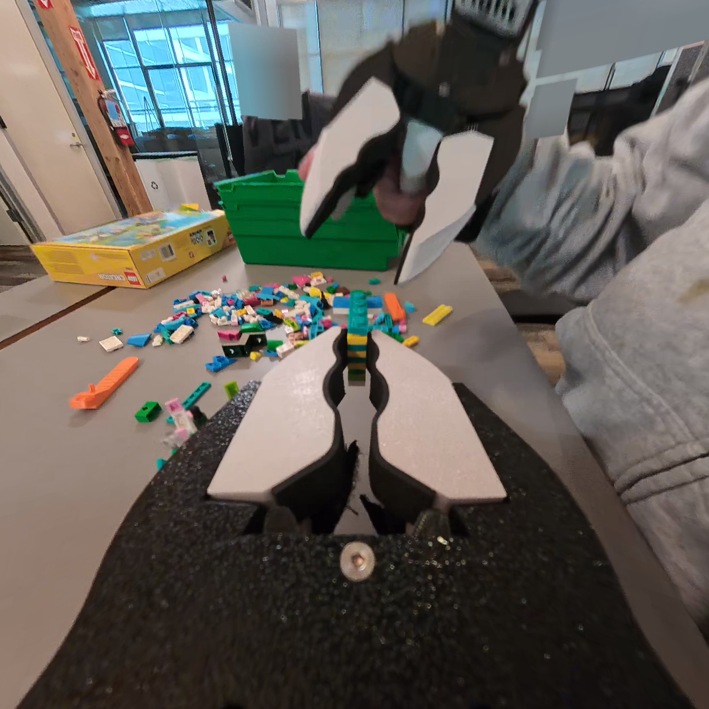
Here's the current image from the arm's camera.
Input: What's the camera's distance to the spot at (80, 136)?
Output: The spot at (80, 136) has a depth from the camera of 147 inches.
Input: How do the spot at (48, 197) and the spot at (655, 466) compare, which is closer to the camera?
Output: Out of the spot at (48, 197) and the spot at (655, 466), closest to the camera is the spot at (655, 466).
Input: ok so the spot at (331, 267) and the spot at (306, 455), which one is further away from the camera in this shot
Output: Between the spot at (306, 455) and the spot at (331, 267), the one that lies farther from the camera is the spot at (331, 267).
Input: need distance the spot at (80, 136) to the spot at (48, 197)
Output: The spot at (80, 136) and the spot at (48, 197) are 38 inches apart.
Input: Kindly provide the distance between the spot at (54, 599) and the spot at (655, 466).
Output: The real-world distance between the spot at (54, 599) and the spot at (655, 466) is approximately 12 inches.
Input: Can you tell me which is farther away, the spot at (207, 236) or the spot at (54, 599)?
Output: Comparing how far the spot at (207, 236) and the spot at (54, 599) are from the camera, the farther is the spot at (207, 236).
